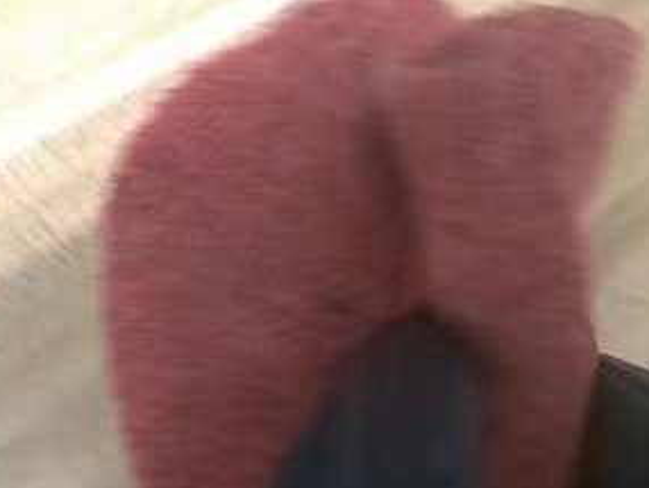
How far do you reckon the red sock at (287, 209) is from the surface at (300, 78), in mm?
17
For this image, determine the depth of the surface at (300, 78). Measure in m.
0.105
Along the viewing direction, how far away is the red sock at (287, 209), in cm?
9.7
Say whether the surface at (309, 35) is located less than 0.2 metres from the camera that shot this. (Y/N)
Y
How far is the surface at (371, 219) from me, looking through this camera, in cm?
9.4
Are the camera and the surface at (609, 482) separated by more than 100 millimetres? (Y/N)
N
